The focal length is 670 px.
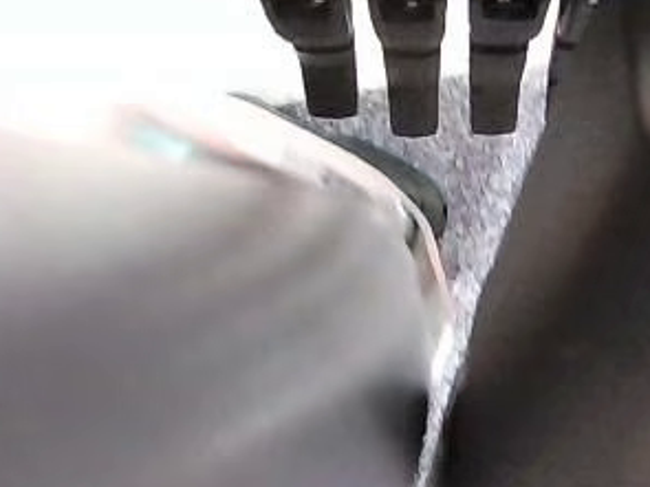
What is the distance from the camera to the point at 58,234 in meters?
0.086

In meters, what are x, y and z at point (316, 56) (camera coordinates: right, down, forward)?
(-0.002, -0.040, 0.142)

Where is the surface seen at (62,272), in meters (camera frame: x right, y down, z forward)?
(-0.030, 0.003, 0.084)

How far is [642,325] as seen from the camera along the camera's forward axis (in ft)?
0.223

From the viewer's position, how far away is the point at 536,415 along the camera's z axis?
0.085 meters

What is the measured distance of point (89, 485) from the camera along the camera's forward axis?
82 millimetres

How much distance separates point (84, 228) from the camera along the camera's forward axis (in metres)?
0.087

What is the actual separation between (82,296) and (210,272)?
19 mm

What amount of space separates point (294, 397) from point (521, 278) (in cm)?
3.9

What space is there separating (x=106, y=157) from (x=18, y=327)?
0.081ft

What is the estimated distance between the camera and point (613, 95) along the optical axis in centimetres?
6.1

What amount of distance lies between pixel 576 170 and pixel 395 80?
115mm

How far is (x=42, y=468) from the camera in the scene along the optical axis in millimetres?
78

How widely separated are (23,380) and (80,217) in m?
0.021

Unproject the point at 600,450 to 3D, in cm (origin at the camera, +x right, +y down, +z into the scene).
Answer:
(3.4, 2.6, 8.1)

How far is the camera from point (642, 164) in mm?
59

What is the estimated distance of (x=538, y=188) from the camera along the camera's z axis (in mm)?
77
